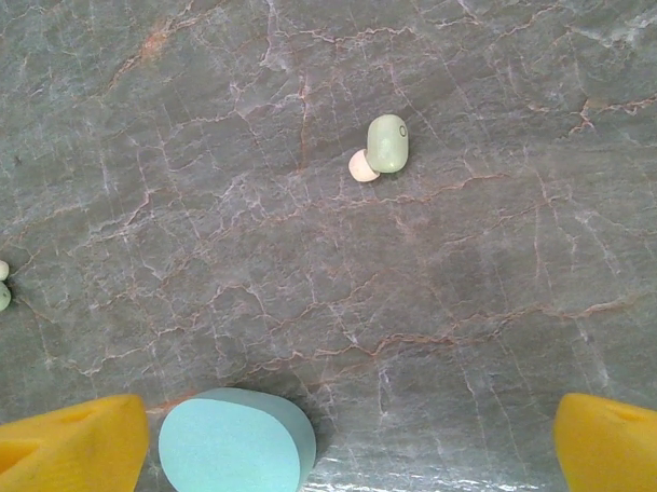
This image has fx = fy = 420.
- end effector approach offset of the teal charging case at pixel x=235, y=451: 3.8 centimetres
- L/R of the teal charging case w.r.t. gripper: left
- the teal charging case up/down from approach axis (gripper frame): down 5.9 centimetres
